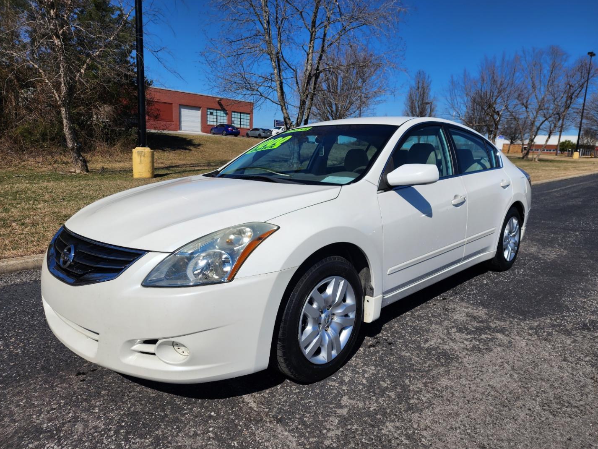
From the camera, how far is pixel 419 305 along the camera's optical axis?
3.90m

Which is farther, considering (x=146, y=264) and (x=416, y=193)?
(x=416, y=193)

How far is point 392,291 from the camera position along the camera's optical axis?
121 inches

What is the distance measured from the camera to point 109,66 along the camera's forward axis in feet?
41.7

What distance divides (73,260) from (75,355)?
0.90 metres

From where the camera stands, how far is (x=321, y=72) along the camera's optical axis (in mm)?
12985

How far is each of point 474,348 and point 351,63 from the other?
10290 mm

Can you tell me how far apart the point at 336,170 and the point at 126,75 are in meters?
16.8

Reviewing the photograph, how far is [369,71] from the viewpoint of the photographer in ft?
48.3

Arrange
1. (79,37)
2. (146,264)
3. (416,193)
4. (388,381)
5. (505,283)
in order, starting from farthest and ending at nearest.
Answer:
1. (79,37)
2. (505,283)
3. (416,193)
4. (388,381)
5. (146,264)

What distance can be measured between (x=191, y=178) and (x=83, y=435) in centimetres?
210

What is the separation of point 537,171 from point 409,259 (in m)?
22.8

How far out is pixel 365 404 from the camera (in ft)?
7.96

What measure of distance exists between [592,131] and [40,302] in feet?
258

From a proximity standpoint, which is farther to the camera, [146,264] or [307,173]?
[307,173]

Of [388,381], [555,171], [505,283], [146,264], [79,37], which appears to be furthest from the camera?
[555,171]

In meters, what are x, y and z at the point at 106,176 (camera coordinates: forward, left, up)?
(13.20, 5.70, 1.43)

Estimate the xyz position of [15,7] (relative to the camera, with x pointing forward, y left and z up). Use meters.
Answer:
(13.43, 8.53, 6.52)

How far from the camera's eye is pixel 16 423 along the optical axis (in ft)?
7.31

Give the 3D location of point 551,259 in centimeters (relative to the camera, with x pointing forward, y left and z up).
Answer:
(542, -306, -42)

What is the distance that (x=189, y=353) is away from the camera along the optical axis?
2127mm

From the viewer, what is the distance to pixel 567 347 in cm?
311

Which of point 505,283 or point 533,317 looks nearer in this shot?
point 533,317
